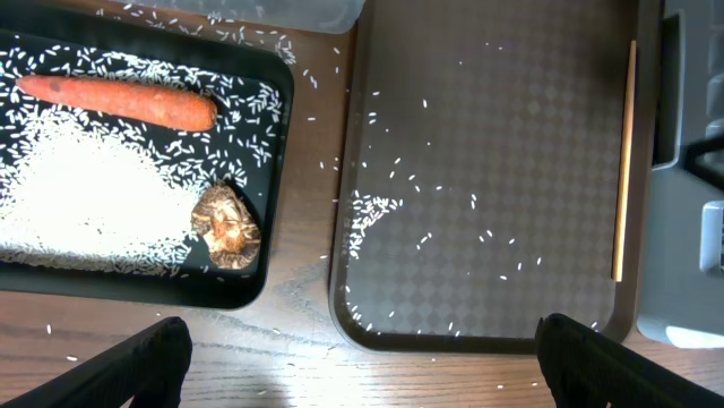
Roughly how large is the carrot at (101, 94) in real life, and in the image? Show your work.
True span ≈ 14.0 cm
Edge pixels: (21, 78), (215, 117)
Span in the image = √((215 − 21)² + (117 − 78)²) = 198 px
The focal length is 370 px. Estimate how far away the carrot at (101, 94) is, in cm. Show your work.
Depth = focal length × true span ÷ span in the image = 370 × 14.0 ÷ 198 = 26.2 cm
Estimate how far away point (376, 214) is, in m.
0.32
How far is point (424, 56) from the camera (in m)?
0.33
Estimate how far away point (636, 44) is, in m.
0.36
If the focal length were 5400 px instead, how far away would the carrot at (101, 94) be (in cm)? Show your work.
Depth = focal length × true span ÷ span in the image = 5400 × 14.0 ÷ 198 = 381.8 cm
